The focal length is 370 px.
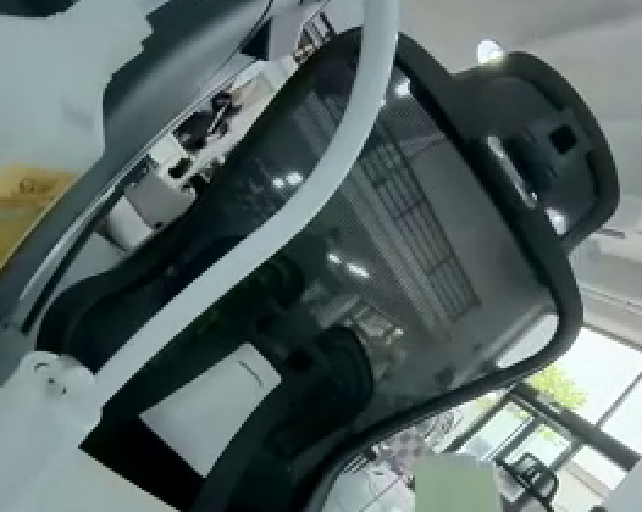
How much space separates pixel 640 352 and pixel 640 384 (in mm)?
588

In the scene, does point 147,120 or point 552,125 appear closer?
point 552,125

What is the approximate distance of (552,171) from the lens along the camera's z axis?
0.36 metres

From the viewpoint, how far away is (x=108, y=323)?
45.7 centimetres

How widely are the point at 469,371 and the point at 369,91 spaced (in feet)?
1.31

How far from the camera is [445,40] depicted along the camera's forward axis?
518.9 centimetres

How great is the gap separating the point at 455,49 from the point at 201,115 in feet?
12.69

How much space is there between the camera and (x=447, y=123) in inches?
16.43

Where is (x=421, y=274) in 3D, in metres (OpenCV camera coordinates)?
(0.123, 0.020, 0.452)

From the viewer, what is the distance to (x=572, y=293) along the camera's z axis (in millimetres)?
408

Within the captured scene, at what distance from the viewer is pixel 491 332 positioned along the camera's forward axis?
0.44 meters

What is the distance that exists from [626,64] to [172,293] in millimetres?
5180

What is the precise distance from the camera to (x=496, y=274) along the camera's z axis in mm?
428

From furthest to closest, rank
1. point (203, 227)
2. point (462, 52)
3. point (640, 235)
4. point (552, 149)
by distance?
point (462, 52) > point (640, 235) > point (203, 227) > point (552, 149)

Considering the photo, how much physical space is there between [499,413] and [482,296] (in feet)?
18.27

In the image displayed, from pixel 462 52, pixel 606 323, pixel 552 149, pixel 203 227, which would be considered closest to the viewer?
pixel 552 149

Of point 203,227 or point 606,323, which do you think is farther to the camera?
point 606,323

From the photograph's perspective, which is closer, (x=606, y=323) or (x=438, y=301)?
(x=438, y=301)

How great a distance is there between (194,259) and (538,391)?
576.6 centimetres

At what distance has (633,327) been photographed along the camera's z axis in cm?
408.1

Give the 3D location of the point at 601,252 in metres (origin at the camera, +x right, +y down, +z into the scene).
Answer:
(4.323, -0.304, 4.821)

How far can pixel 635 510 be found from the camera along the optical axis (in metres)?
2.24

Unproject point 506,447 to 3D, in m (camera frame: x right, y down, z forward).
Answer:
(2.572, 2.666, 4.260)
